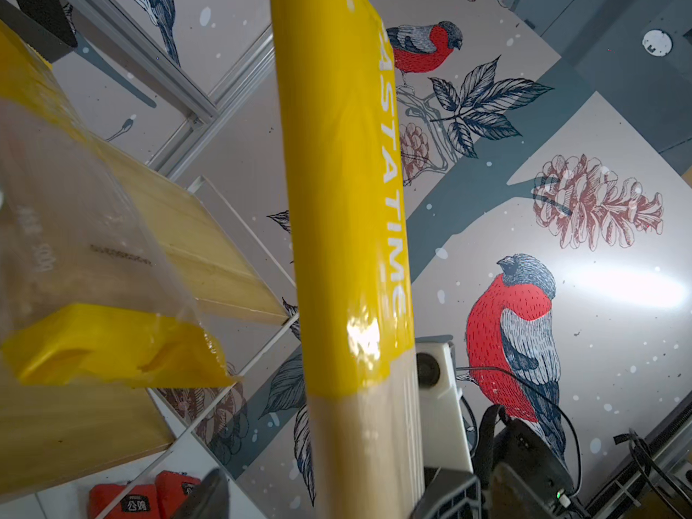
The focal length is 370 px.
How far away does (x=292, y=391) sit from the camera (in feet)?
2.392

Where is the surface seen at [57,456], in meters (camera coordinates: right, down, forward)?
(-0.223, 0.143, 0.290)

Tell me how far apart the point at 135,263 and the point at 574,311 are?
2.415ft

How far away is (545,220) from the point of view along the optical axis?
0.679 m

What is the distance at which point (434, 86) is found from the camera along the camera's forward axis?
0.709 metres

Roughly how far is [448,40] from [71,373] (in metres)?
0.781

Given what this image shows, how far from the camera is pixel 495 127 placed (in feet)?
2.266

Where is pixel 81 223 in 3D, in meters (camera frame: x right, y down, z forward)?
(-0.104, -0.013, 0.149)

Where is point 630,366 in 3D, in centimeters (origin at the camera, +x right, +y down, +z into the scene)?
(53.0, 18.7, 66.6)

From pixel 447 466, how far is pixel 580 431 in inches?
24.59

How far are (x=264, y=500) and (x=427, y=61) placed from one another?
0.864 m

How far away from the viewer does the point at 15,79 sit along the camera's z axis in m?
0.198

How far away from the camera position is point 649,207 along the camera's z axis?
660 millimetres

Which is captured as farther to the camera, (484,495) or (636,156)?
(636,156)

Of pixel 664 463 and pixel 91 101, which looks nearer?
pixel 91 101

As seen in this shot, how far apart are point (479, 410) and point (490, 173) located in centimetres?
41.9

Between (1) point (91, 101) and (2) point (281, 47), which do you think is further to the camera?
(1) point (91, 101)

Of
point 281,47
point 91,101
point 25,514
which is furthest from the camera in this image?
point 91,101

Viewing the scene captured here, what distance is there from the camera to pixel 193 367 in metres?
0.154

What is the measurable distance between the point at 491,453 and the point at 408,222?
47.3 cm

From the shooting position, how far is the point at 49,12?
335mm

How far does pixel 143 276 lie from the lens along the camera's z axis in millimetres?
152

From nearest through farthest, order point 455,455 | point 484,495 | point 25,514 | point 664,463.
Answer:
point 455,455 < point 484,495 < point 25,514 < point 664,463
